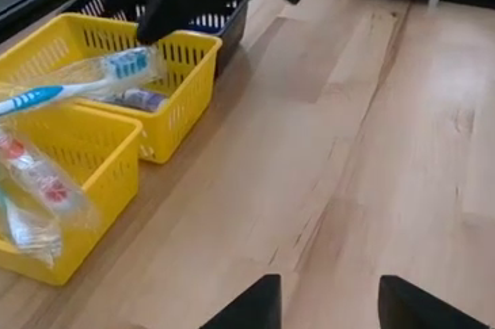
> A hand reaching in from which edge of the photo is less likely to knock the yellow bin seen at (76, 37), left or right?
Right.
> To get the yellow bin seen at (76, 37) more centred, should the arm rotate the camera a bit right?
No.
